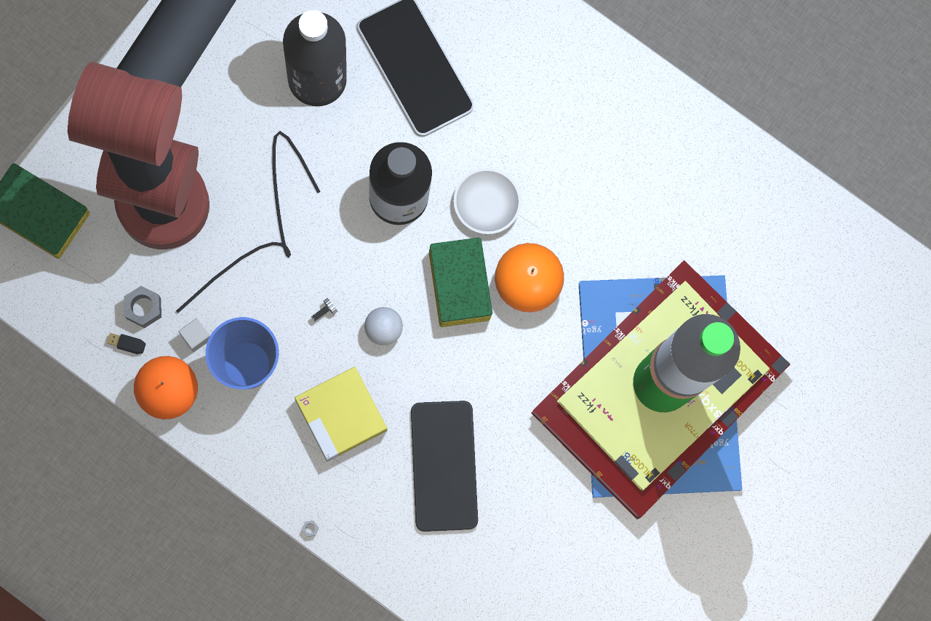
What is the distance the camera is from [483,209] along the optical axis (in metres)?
1.97

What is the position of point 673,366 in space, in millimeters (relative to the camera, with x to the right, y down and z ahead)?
(203, 54, 1689)

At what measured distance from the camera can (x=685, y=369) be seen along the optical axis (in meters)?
1.66

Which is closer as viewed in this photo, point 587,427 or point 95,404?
point 587,427

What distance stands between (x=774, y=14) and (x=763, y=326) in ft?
3.92

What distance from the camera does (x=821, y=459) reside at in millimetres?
1946

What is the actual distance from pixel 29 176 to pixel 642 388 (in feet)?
2.35

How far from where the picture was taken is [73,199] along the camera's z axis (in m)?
1.92

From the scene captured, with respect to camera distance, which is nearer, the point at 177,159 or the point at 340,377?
the point at 177,159

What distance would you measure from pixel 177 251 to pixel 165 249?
15 millimetres

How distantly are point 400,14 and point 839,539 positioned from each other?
2.560 feet

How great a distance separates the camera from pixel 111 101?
1585mm

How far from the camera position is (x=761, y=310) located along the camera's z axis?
1.97m

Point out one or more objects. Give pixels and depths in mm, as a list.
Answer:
- nut [310, 534]: 1888 mm

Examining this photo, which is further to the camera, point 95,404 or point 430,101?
point 95,404

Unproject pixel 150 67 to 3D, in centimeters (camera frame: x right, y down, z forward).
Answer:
(-29.4, -22.7, 161.4)

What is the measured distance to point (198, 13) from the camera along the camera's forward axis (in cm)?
165.2

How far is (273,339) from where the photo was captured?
185.0cm
